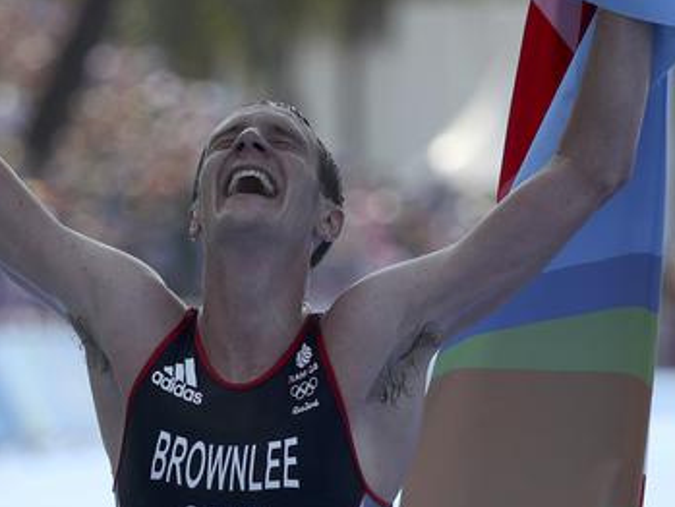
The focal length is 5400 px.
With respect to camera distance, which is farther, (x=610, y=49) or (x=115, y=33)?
(x=115, y=33)

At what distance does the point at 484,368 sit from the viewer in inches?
444

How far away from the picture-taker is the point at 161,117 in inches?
2584

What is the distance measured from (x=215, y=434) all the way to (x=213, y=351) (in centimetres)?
24

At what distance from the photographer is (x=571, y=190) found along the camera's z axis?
969cm

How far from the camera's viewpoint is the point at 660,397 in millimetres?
51846

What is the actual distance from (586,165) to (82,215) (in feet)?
131

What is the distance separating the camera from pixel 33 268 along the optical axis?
974 cm

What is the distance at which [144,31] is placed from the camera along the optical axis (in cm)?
7911

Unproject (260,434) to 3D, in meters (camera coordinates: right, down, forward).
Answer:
(-0.13, 0.31, 9.36)

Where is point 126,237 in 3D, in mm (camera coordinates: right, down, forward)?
(-2030, -158, 52005)

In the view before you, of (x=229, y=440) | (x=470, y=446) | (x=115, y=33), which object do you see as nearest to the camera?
(x=229, y=440)

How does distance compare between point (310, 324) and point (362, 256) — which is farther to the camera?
point (362, 256)

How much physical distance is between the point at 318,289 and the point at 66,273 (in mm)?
43872

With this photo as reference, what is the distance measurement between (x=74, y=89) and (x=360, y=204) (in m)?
10.9

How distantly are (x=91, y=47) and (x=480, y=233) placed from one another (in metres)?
44.7

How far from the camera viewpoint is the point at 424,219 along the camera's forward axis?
61.7 metres

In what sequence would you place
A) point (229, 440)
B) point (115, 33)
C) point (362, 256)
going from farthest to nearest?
point (115, 33) → point (362, 256) → point (229, 440)

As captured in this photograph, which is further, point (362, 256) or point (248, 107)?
point (362, 256)

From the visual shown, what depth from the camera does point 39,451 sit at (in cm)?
4027

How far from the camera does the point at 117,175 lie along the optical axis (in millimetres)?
58689

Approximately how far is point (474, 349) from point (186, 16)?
65612 mm

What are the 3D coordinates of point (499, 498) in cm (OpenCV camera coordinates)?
(33, 50, 1097)
